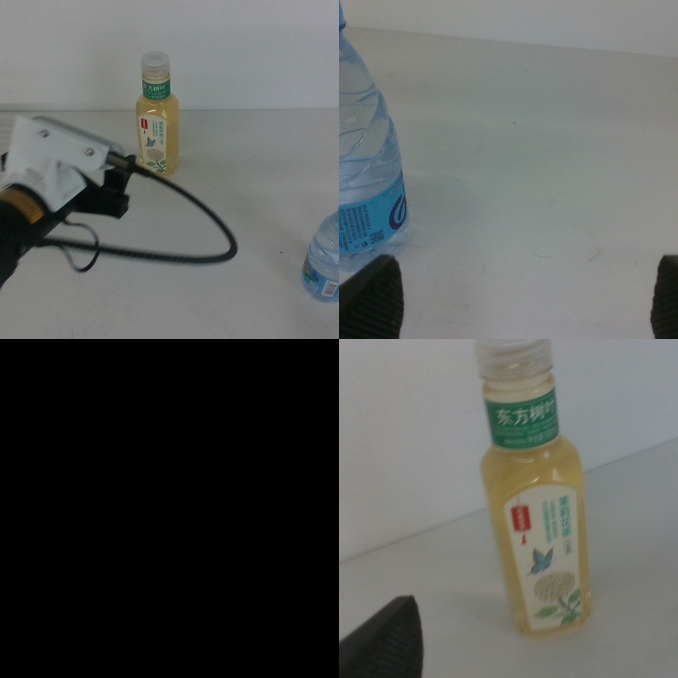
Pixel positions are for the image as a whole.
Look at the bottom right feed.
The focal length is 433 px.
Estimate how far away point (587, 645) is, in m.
0.31
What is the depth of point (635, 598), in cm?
34.4
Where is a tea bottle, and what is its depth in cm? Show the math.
Pixel: (537, 531)
Edges: (485, 491), (582, 475)
Apparent size = sqrt((582 - 485)^2 + (491 - 475)^2) = 98 px
Real size: about 5.9 cm
Depth = focal length * real size / apparent size = 433 * 5.9 / 98 = 26.1 cm
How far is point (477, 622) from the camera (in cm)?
34.3
